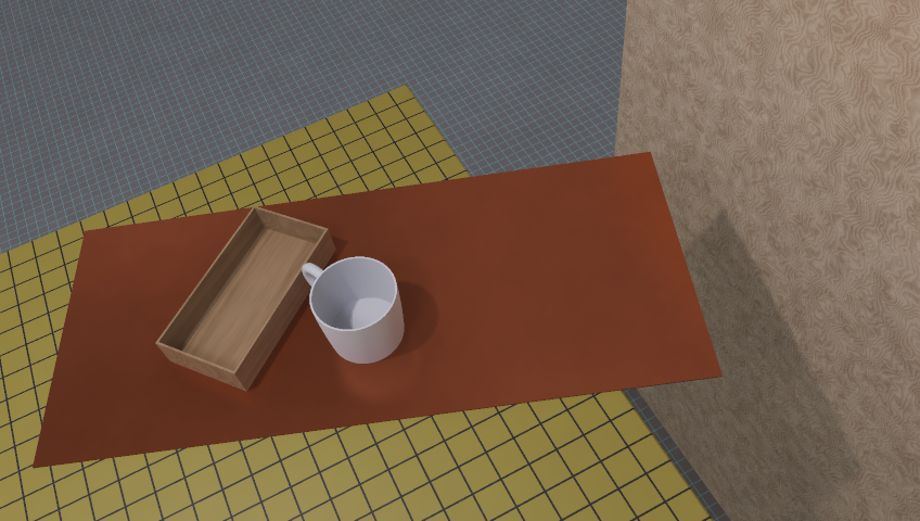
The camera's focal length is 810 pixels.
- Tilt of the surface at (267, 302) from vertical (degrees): 90 degrees
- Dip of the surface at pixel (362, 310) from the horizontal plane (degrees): 0 degrees
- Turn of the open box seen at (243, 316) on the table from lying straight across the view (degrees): 66 degrees
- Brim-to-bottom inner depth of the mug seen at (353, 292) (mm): 63 mm
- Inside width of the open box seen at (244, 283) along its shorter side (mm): 86 mm
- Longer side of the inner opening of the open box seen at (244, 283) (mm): 170 mm
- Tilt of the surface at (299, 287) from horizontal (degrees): 90 degrees
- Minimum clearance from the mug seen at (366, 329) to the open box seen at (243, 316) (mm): 5 mm
